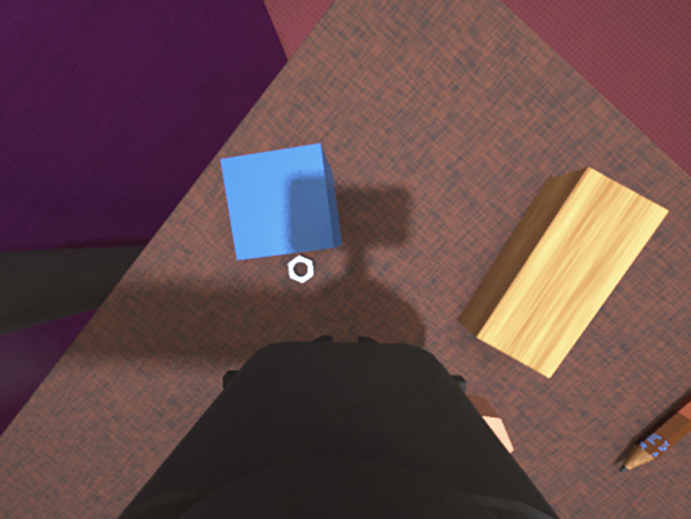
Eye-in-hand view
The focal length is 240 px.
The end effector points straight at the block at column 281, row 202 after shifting 0.031 m to the left and 0.085 m up.
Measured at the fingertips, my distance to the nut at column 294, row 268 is 0.060 m.
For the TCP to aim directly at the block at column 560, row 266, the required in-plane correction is 0.118 m to the right and 0.052 m up.
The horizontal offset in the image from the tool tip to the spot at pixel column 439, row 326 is 0.066 m to the right.
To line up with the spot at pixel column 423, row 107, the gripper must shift right.
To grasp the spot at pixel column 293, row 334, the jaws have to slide left.
